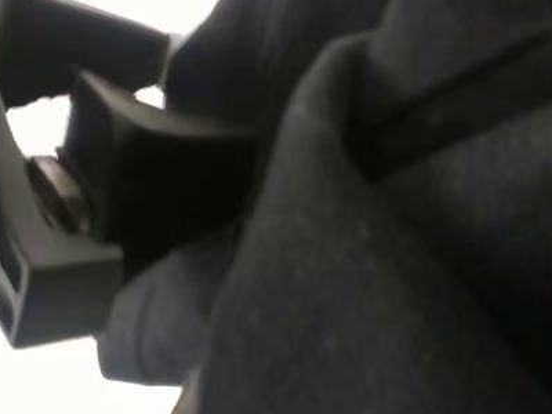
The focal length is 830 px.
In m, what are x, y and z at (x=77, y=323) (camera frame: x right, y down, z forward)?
(-0.036, 0.021, 0.150)

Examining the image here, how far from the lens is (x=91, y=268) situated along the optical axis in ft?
0.475

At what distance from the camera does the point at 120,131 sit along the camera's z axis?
160 millimetres

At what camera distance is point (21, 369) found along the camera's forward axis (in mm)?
440

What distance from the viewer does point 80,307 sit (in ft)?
0.485

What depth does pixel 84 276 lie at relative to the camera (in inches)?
5.70

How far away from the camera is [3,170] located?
149mm

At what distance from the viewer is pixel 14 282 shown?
0.142 metres

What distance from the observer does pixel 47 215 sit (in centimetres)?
15.3

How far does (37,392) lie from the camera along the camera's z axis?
1.396 ft

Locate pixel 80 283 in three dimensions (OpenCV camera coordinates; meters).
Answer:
(-0.034, 0.013, 0.145)

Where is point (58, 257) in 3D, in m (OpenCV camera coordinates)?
(-0.037, 0.009, 0.142)
